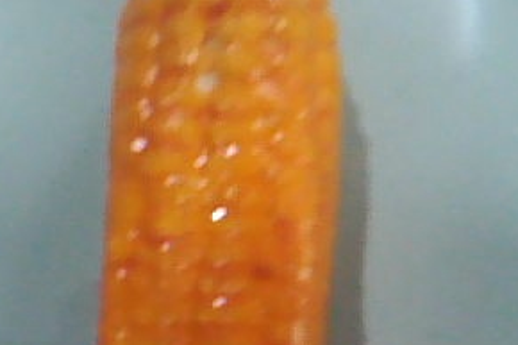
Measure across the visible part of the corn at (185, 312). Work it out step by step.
True span ≈ 3.6 cm
Edges: (102, 307), (326, 321)
Span in pixels = √((326 − 102)² + (321 − 307)²) = 224 px
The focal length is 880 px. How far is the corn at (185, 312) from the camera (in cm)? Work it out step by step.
Distance from the camera = focal length × true span ÷ span in pixels = 880 × 3.6 ÷ 224 = 14.1 cm
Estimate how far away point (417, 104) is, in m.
0.158
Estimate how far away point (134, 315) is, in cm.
13.5
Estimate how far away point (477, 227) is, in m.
0.156
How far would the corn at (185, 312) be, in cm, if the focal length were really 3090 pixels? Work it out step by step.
Distance from the camera = focal length × true span ÷ span in pixels = 3090 × 3.6 ÷ 224 = 49.7 cm
